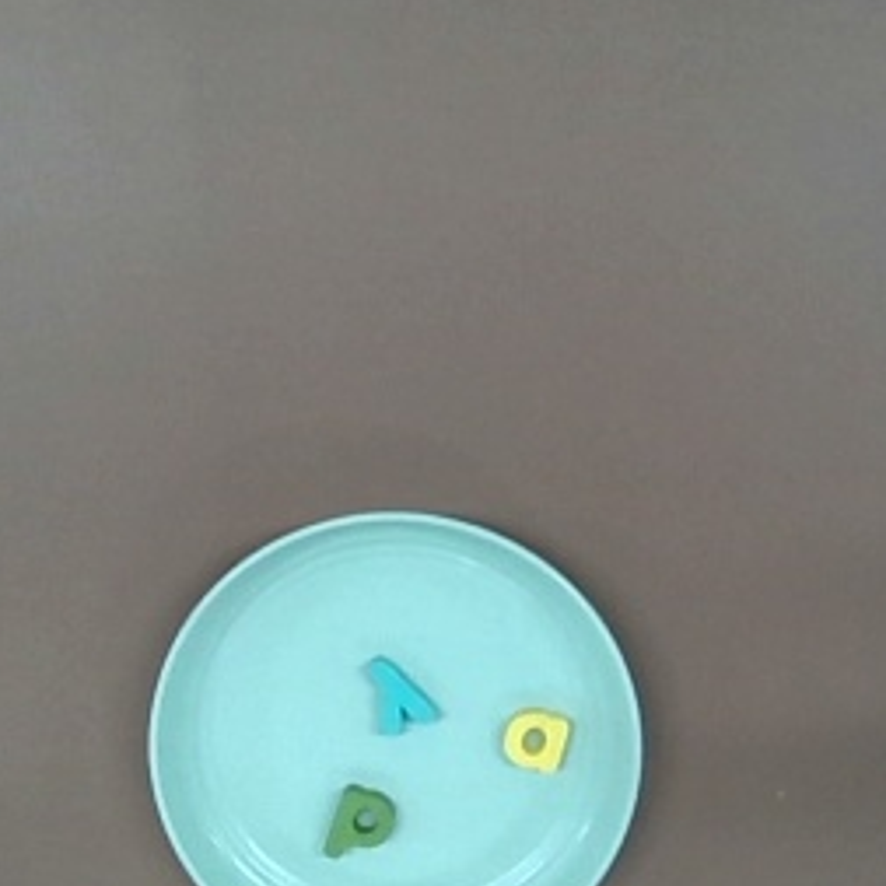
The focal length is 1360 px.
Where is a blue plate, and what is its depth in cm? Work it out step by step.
Position in the image: (281, 712)
Opposite edges: (152, 747), (642, 747)
Apparent size = 642 - 152 = 490 px
Actual size ~ 19.8 cm
Depth = focal length * actual size / apparent size = 1360 * 19.8 / 490 = 55.0 cm
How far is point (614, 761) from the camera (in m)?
0.553
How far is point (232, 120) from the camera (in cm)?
52.4
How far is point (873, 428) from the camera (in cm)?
54.1
